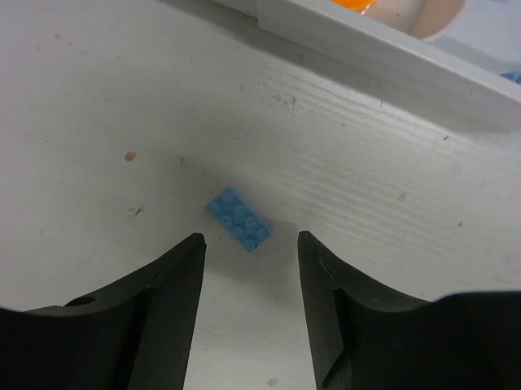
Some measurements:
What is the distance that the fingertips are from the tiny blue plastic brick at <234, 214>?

1.5 cm.

